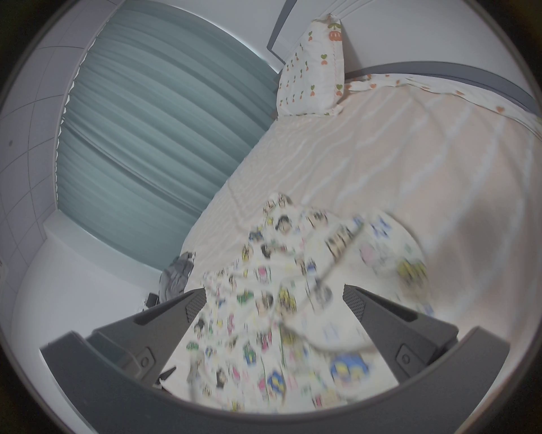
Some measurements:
From this vantage point, how far off is pixel x=151, y=220 in m? Answer in JSON.
Answer: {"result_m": 1.603}
Compute the depth of pixel x=301, y=196 in camera coordinates. Use m. Answer in JSON.
Answer: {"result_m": 0.332}
I'm wondering how far pixel x=391, y=295 is from pixel x=322, y=148. Use m. Answer in JSON.
Answer: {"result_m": 0.371}
From the camera, how far is pixel x=236, y=194 in m? Answer in JSON.
Answer: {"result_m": 0.757}
